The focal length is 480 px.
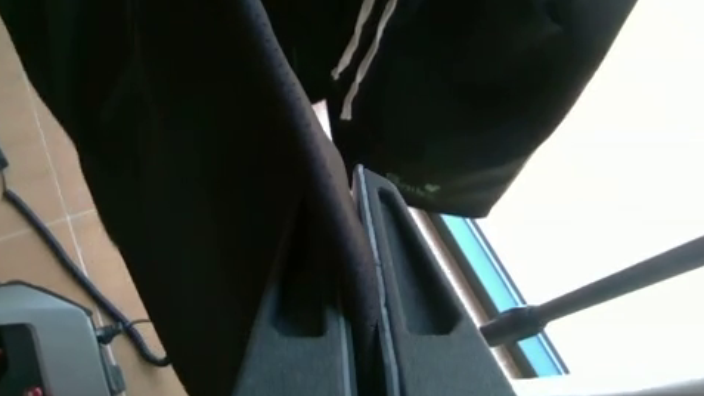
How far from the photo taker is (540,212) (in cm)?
145.5

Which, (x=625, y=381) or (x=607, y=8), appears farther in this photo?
(x=625, y=381)

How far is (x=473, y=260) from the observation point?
4.777 feet

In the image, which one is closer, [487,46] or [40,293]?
[487,46]

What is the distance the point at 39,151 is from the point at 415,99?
3.937 ft

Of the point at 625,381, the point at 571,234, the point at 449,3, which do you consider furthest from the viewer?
the point at 571,234

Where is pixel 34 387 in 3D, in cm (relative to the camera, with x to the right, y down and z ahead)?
(-57.8, 34.7, 80.3)

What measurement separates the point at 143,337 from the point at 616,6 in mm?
1134

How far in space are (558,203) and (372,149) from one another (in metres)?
0.913

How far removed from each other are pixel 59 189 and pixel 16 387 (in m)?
0.620

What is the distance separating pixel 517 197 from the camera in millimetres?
1515

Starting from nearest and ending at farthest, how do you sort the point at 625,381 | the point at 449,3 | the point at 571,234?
the point at 449,3
the point at 625,381
the point at 571,234

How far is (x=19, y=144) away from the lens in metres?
1.284

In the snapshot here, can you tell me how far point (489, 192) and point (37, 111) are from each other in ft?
4.376

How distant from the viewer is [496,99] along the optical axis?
57.6 centimetres

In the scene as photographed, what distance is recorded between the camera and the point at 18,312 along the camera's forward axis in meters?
0.853

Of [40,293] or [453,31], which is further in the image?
[40,293]

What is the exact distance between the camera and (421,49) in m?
0.552

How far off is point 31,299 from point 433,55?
870 mm

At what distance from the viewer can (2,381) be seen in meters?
0.805

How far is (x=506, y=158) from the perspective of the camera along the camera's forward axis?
2.021ft

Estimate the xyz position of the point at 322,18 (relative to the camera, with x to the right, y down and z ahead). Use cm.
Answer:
(-3.5, -20.7, 54.9)

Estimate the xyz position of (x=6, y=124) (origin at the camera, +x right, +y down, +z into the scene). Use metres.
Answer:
(-1.011, -0.215, 1.298)
